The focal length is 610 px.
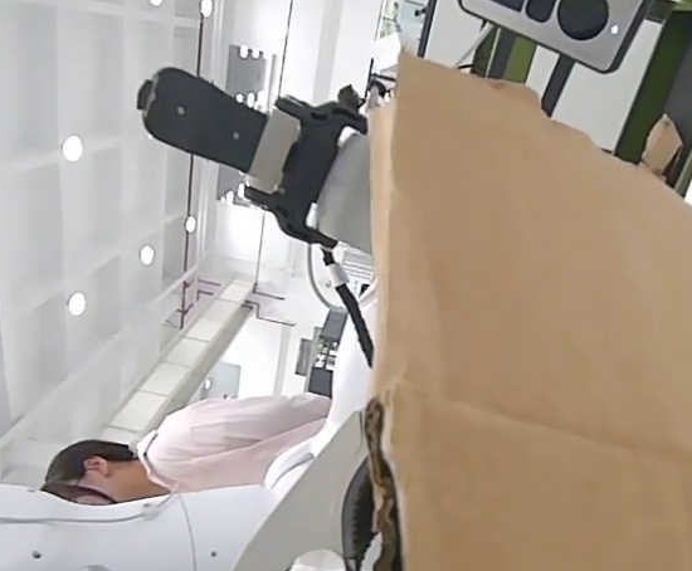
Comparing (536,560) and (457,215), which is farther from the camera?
(457,215)

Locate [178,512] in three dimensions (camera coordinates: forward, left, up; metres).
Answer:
(0.485, 0.143, -0.187)

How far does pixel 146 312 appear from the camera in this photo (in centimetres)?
672.5

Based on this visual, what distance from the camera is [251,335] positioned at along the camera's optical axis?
6.595m

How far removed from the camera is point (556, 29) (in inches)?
8.99

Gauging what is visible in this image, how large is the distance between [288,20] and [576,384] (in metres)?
7.540

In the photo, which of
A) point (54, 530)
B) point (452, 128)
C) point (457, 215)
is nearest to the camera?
point (457, 215)

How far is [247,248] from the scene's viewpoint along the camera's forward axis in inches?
280.73

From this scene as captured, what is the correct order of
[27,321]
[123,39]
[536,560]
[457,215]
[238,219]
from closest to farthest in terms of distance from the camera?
1. [536,560]
2. [457,215]
3. [27,321]
4. [123,39]
5. [238,219]

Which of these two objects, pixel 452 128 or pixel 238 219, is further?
pixel 238 219

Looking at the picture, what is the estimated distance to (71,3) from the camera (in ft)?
17.749

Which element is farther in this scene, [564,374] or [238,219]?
[238,219]

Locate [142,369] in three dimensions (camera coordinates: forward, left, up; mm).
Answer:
(6665, 2222, -919)

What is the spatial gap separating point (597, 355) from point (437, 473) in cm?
3.5

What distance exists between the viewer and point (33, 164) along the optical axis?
16.843 ft

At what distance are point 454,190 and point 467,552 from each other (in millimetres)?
65

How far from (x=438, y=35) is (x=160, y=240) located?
5.737m

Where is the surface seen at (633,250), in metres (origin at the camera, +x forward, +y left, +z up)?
(0.106, -0.051, 0.007)

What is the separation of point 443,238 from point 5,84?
5.535m

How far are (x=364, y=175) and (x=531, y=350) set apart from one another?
15.5 centimetres

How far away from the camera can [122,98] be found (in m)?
6.265

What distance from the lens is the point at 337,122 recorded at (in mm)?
227

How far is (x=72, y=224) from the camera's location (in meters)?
5.699
